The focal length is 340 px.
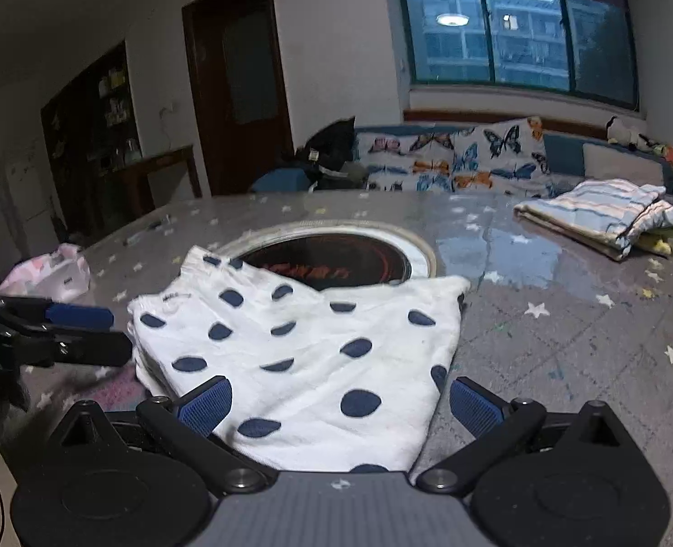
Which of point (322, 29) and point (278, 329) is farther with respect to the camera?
point (322, 29)

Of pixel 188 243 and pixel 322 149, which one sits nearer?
pixel 188 243

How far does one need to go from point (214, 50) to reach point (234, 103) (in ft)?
1.780

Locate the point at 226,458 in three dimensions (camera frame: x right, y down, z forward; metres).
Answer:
(-0.022, 0.037, 0.058)

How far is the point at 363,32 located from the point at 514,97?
1208mm

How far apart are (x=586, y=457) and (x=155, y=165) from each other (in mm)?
2781

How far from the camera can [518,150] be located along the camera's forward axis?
159.0 centimetres

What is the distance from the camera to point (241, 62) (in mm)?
2357

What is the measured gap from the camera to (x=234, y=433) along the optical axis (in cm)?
15.1

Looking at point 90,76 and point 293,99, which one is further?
point 90,76

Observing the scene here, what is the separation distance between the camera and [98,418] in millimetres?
62

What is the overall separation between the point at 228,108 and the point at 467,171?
208.2 centimetres

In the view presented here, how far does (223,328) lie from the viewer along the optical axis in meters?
0.234

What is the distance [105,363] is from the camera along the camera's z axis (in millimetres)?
138

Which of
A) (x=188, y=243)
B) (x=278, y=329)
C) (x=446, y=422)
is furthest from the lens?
(x=188, y=243)

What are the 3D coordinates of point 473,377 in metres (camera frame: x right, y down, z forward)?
(0.091, 0.068, 0.204)

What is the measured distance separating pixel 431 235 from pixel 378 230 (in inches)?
3.03

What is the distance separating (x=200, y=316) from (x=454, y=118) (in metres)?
2.419

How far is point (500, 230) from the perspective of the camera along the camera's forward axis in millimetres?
420

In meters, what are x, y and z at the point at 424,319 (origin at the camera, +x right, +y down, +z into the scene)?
(0.060, 0.031, 0.225)

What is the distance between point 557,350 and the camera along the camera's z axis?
0.693ft

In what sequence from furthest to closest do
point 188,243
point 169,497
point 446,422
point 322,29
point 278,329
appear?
point 322,29 > point 188,243 > point 278,329 > point 446,422 > point 169,497

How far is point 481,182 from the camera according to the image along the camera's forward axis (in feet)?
5.551
